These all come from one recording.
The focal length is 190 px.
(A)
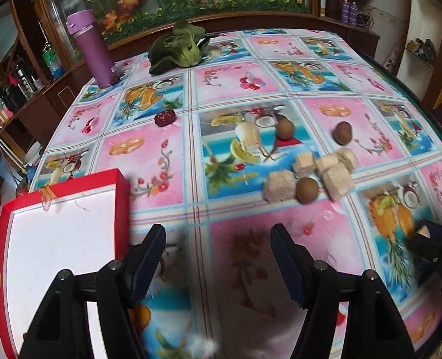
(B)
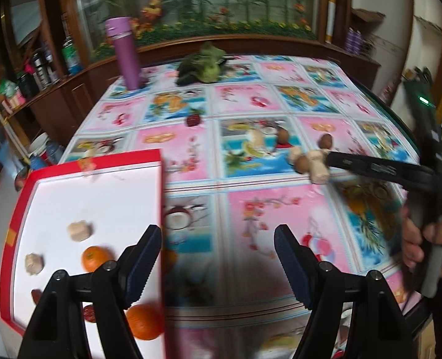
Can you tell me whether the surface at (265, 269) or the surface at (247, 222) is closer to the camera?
surface at (265, 269)
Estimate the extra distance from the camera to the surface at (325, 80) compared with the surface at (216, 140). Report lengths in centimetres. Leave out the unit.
16.7
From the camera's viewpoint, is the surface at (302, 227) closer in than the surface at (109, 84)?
Yes.
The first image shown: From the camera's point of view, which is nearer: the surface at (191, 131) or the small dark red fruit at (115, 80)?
surface at (191, 131)
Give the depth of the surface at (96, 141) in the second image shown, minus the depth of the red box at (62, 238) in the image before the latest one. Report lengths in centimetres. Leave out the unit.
15.1
